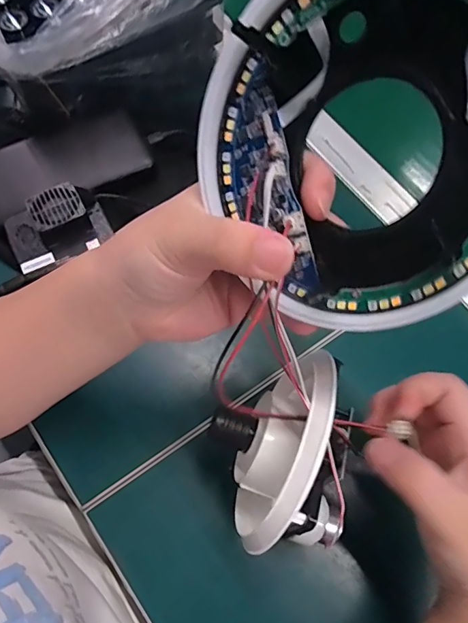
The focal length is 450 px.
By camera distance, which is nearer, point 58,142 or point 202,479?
point 202,479

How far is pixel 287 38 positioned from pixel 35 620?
28.3 cm

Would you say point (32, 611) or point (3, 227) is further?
point (3, 227)

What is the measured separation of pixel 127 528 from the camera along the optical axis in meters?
0.31

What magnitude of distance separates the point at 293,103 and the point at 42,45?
0.27 metres

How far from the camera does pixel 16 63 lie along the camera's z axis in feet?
1.25

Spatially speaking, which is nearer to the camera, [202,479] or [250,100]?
[250,100]

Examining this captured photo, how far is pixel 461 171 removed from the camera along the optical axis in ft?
0.62

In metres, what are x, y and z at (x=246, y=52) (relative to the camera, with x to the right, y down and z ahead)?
(0.005, -0.102, 0.200)

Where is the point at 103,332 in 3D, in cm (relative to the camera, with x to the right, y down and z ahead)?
(-7.0, 1.3, 23.7)

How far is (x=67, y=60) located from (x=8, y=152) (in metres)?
0.09

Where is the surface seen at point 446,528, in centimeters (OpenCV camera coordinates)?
(10.0, 10.4, 20.0)

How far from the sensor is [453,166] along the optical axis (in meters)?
0.19

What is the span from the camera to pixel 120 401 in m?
0.34

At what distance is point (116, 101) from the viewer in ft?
1.45

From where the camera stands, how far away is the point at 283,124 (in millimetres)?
209

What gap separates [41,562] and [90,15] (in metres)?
0.39

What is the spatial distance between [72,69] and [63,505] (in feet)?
1.22

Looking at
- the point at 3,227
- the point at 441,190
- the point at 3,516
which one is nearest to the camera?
the point at 441,190

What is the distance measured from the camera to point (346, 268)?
8.05 inches

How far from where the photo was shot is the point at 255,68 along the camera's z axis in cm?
20.3

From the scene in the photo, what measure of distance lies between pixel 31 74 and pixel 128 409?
28.1 centimetres

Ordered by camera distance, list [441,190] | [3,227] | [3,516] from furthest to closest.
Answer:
[3,227]
[3,516]
[441,190]
